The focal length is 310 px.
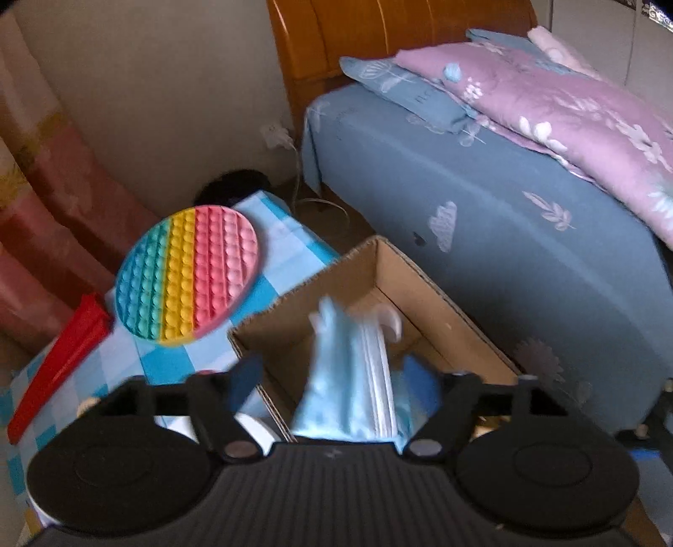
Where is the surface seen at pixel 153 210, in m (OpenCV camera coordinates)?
(-0.631, -0.253, 0.949)

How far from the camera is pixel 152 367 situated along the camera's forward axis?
276 mm

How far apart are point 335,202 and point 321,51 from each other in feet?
1.719

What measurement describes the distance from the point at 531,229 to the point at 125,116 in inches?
42.33

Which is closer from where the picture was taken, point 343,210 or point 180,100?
point 180,100

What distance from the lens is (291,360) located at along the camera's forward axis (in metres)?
0.255

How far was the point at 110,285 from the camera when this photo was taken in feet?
1.727

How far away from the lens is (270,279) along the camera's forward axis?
326mm

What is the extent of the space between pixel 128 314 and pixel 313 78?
0.842m

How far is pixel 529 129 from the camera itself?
53.3 cm

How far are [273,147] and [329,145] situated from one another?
1.044 ft

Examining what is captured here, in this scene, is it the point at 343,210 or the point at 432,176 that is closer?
the point at 432,176

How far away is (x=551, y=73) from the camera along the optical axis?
0.587 meters

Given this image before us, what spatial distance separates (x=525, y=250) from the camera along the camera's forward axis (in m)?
0.492

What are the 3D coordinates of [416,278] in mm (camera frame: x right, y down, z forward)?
(59, -3, 220)

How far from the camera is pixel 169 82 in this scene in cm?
70.9

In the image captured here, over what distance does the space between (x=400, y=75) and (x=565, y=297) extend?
0.695 metres

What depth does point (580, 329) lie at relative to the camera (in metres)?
0.438

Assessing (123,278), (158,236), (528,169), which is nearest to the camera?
(123,278)

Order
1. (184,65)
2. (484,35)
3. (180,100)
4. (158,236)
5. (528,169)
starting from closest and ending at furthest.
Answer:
(158,236) → (528,169) → (184,65) → (180,100) → (484,35)

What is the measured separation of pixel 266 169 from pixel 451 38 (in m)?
0.971

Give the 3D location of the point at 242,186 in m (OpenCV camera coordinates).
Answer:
(-0.306, -0.321, 0.984)

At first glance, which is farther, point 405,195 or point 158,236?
point 405,195
